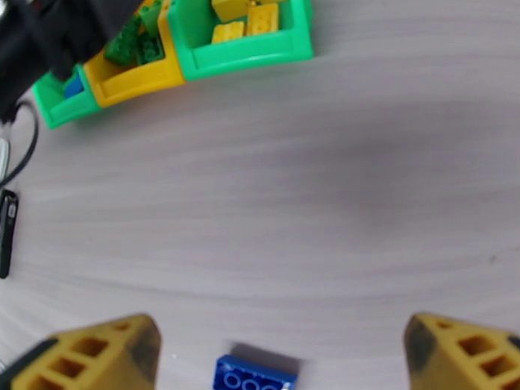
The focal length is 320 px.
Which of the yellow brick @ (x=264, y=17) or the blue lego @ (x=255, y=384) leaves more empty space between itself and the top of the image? the blue lego
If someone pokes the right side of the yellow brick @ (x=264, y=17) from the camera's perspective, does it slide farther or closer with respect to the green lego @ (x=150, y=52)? closer
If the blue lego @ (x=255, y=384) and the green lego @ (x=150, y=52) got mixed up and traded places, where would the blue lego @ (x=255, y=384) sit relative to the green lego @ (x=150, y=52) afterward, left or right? left
